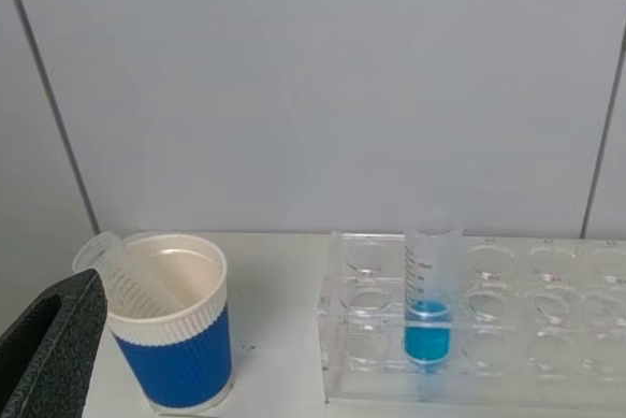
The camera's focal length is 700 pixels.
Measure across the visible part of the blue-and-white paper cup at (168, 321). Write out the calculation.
Physical span ~ 11.6 cm
Edge pixels: (164, 234), (173, 412)
Apparent span = sqrt((173 - 164)**2 + (412 - 234)**2) = 178 px
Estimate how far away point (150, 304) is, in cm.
43.3
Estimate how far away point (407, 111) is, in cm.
50.0
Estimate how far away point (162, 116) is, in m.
0.532
